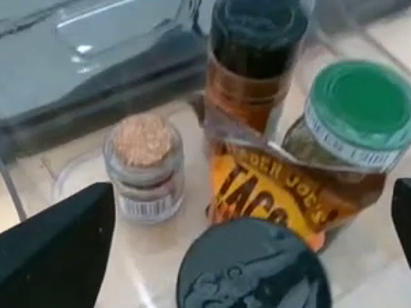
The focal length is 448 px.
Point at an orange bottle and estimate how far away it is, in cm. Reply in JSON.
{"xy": [256, 57], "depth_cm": 19.9}
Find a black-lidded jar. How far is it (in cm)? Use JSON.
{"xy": [256, 276], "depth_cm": 12.7}
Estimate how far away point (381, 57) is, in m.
0.344
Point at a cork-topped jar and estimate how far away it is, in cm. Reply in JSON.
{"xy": [143, 162], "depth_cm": 21.3}
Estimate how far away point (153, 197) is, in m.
0.230
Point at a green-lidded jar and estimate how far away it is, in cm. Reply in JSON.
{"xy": [359, 115], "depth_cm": 16.7}
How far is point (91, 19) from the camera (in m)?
0.222
